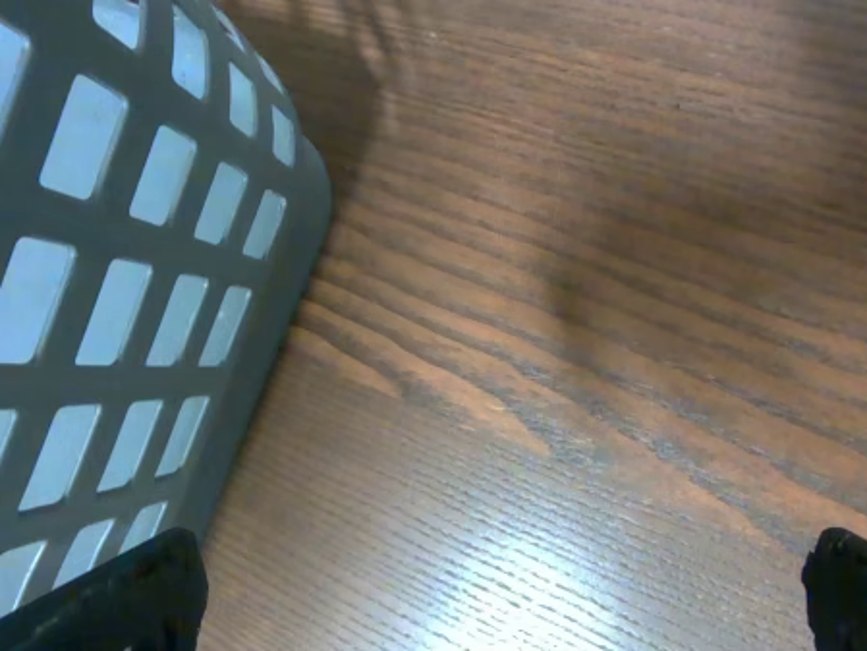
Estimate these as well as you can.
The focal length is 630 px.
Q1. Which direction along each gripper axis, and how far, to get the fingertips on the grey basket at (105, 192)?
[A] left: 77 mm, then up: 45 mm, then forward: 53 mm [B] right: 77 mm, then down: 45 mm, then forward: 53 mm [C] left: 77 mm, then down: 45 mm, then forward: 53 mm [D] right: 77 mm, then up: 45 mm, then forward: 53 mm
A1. A

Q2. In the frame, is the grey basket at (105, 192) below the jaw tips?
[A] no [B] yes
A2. A

